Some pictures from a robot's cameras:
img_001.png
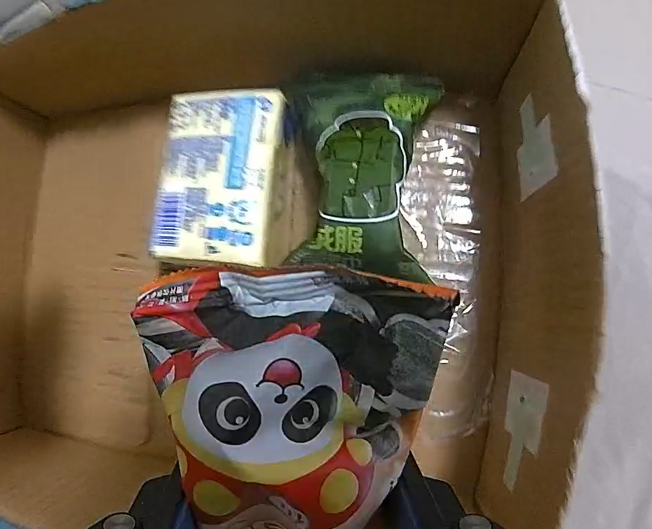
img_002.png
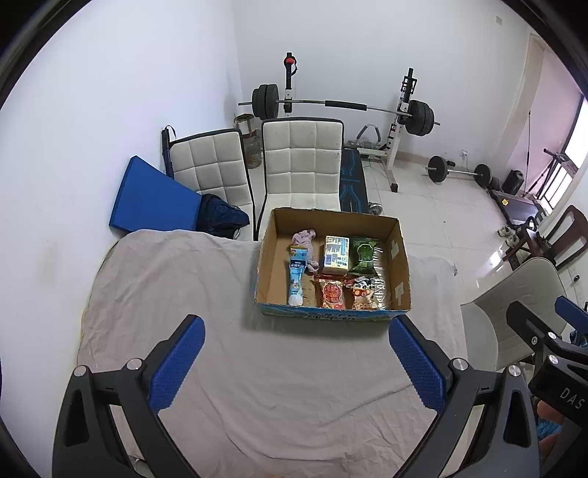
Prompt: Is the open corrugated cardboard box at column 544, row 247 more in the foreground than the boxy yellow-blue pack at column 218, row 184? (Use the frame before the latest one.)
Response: yes

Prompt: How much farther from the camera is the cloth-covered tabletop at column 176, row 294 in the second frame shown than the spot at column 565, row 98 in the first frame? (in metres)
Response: 0.399

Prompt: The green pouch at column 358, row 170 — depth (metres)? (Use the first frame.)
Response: 0.186

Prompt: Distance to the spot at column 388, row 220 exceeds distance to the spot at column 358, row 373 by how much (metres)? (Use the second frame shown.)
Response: 0.111

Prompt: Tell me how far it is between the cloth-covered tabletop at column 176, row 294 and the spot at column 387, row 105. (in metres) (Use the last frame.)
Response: 2.171

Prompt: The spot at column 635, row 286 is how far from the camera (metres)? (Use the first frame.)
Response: 0.213

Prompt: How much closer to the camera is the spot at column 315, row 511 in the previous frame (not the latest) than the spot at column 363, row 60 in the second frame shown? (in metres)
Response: 1.255

